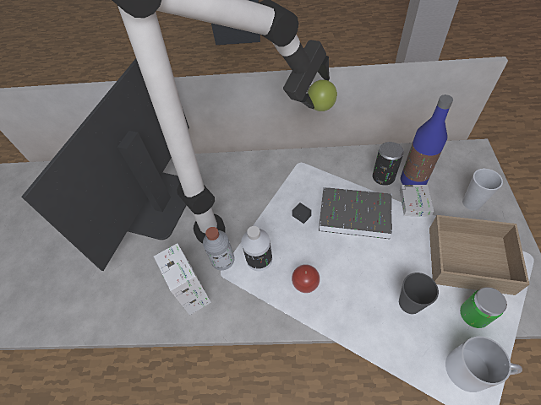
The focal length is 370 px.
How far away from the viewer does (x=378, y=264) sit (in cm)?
94.7

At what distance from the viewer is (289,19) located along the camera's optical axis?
697mm

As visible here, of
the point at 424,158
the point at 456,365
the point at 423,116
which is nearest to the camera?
the point at 456,365

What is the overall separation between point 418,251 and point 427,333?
21.1 cm

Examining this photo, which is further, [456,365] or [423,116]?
[423,116]

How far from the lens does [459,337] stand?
83.3 centimetres

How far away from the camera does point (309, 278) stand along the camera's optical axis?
0.87 meters

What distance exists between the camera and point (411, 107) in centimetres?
119.9

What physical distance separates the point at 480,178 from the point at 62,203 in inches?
39.77

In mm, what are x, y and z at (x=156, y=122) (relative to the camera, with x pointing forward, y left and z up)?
(999, 307, 216)

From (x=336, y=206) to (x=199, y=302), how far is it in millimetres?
441

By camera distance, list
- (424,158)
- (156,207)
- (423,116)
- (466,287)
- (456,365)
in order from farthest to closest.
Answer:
1. (423,116)
2. (156,207)
3. (424,158)
4. (466,287)
5. (456,365)

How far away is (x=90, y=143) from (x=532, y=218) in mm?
2057

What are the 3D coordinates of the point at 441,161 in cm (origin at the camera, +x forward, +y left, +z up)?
(112.4, -52.0, 12.5)

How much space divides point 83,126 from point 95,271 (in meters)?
0.43

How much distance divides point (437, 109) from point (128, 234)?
875mm

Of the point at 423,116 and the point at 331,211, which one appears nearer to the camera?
the point at 331,211

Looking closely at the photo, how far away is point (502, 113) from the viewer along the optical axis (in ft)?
7.60

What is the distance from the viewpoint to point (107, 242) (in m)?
0.91

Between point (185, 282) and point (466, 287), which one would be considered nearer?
point (185, 282)

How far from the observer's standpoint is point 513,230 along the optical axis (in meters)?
0.91

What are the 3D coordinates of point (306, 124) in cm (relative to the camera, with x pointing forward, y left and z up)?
(125.8, -12.2, 26.6)

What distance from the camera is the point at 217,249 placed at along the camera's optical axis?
2.894 feet
